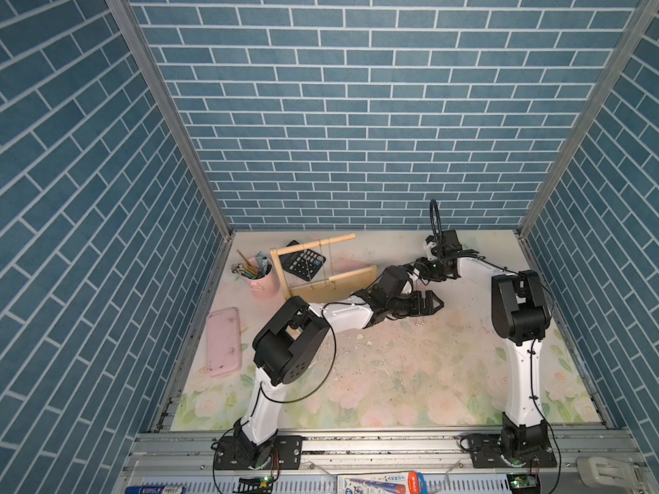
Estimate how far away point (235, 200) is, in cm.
115.3
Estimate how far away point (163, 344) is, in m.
0.883
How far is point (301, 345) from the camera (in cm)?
52.2
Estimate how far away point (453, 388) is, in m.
0.856
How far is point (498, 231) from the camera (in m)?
1.261
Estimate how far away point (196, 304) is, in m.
1.063
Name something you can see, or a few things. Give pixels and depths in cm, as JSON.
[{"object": "black calculator", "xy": [304, 265], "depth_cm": 109.6}, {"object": "pink pen holder cup", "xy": [267, 287], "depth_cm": 98.1}, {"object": "aluminium front rail", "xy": [191, 470], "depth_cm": 74.1}]
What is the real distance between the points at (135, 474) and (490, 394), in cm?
89.7
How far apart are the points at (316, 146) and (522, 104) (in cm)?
62.0
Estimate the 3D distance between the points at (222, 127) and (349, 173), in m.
0.412
